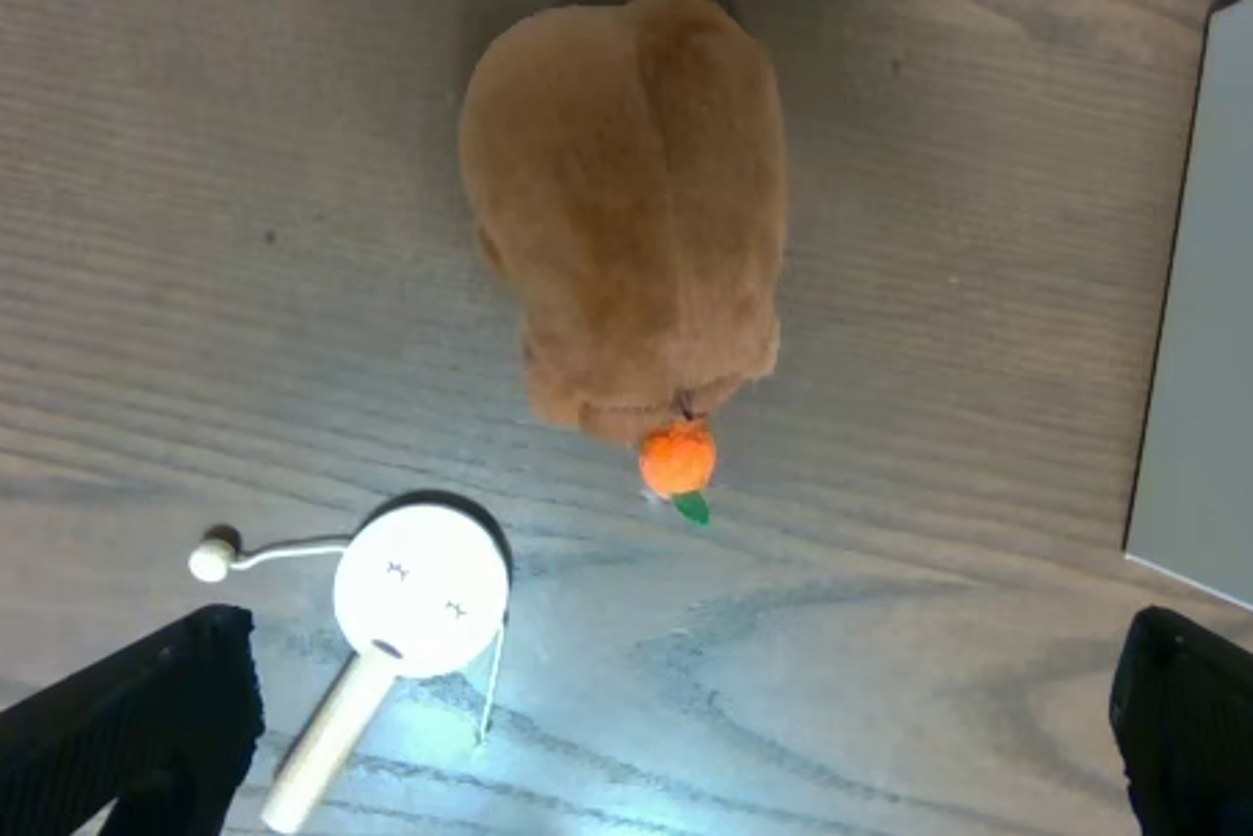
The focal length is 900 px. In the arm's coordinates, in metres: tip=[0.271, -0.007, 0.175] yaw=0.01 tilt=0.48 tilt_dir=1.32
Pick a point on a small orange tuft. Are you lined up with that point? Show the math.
Small orange tuft: at (681, 447)
Spot straight below the gripper: (590, 453)
Offset right in the image ≈ 0.022 m
Offset up in the image ≈ 0.008 m
Image right, in the arm's axes = (cos(yaw), sin(yaw)) = (cos(0.01), sin(0.01)) = (1.000, 0.010)
Image up, in the arm's axes = (-sin(yaw), cos(yaw)) = (-0.010, 1.000)
Move = offset right × image right + offset up × image up = 0.022 × (1.000, 0.010) + 0.008 × (-0.010, 1.000) = (0.022, 0.008) m
Goal = tip + move = (0.271, -0.007) + (0.022, 0.008) = (0.293, 0.001) m
Distance to move = √(0.022² + 0.008²) = 0.023 m
Lined up (within 0.02 m)? 0.023 ≥ 0.02, so no
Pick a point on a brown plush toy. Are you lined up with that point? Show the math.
Brown plush toy: at (620, 134)
Spot straight below the gripper: (590, 453)
Offset right in the image ≈ 0.003 m
Offset up in the image ≈ 0.080 m
Image right, in the arm's axes = (cos(yaw), sin(yaw)) = (cos(0.01), sin(0.01)) = (1.000, 0.010)
Image up, in the arm's axes = (-sin(yaw), cos(yaw)) = (-0.010, 1.000)
Move = offset right × image right + offset up × image up = 0.003 × (1.000, 0.010) + 0.080 × (-0.010, 1.000) = (0.002, 0.080) m
Goal = tip + move = (0.271, -0.007) + (0.002, 0.080) = (0.273, 0.073) m
Distance to move = √(0.002² + 0.080²) = 0.080 m
Lined up (within 0.02 m)? 0.080 ≥ 0.02, so no
